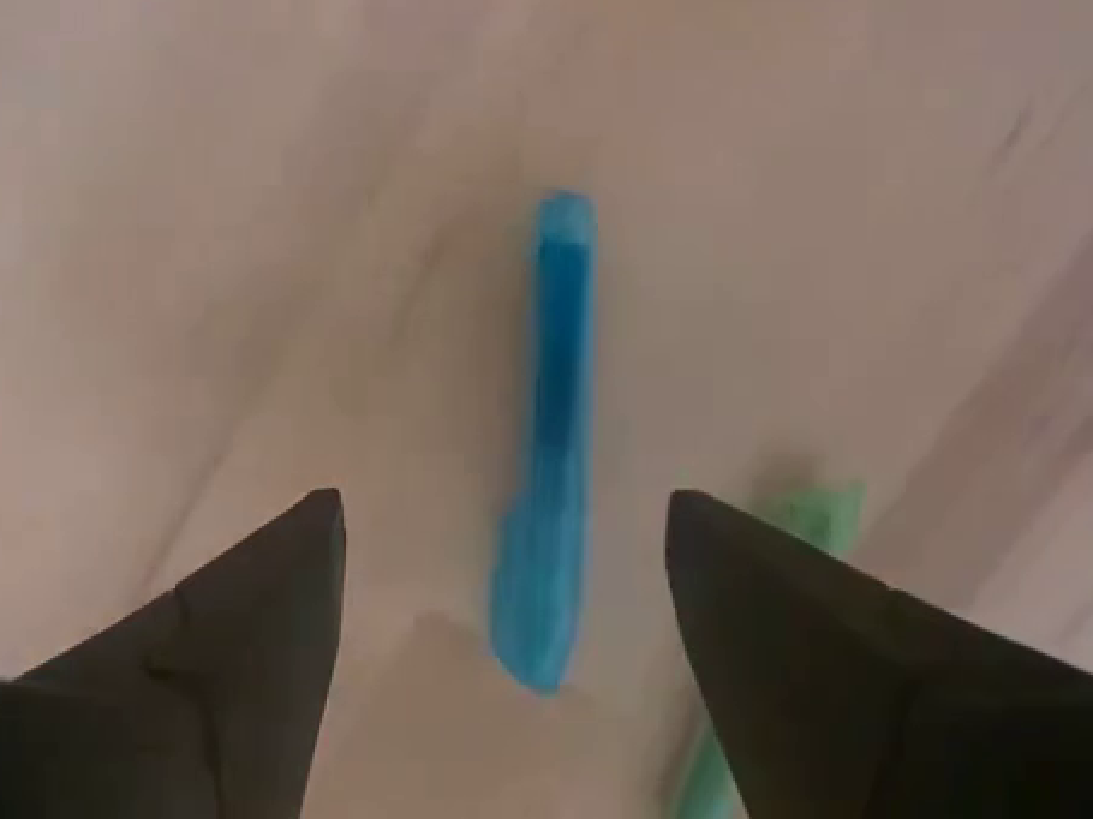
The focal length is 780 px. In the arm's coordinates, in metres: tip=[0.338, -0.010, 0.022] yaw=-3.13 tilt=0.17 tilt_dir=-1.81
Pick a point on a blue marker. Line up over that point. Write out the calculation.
Blue marker: pixel (546, 469)
Where the gripper would land: (487, 456)
Error right in the picture ≈ 0.011 m
Error up in the picture ≈ -0.002 m
Picture right, in the arm's axes = (cos(yaw), sin(yaw)) = (cos(-3.13), sin(-3.13)) = (-1.000, -0.012)
Picture up, in the arm's axes = (-sin(yaw), cos(yaw)) = (0.012, -1.000)
Move = error right · picture right + error up · picture up = 0.011 · (-1.000, -0.012) + (-0.002) · (0.012, -1.000) = (-0.011, 0.002) m
Goal = tip + move = (0.338, -0.010) + (-0.011, 0.002) = (0.327, -0.008) m
Distance to move = √((-0.011)² + 0.002²) = 0.011 m
Already lined up (within 0.02 m)? 0.011 < 0.02, so yes
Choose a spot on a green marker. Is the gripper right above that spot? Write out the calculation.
Green marker: pixel (829, 517)
Where the gripper would land: (487, 456)
Error right in the picture ≈ 0.068 m
Error up in the picture ≈ -0.013 m
Picture right, in the arm's axes = (cos(yaw), sin(yaw)) = (cos(-3.13), sin(-3.13)) = (-1.000, -0.012)
Picture up, in the arm's axes = (-sin(yaw), cos(yaw)) = (0.012, -1.000)
Move = error right · picture right + error up · picture up = 0.068 · (-1.000, -0.012) + (-0.013) · (0.012, -1.000) = (-0.068, 0.012) m
Goal = tip + move = (0.338, -0.010) + (-0.068, 0.012) = (0.270, 0.002) m
Distance to move = √((-0.068)² + 0.012²) = 0.069 m
Lined up (within 0.02 m)? 0.069 ≥ 0.02, so no
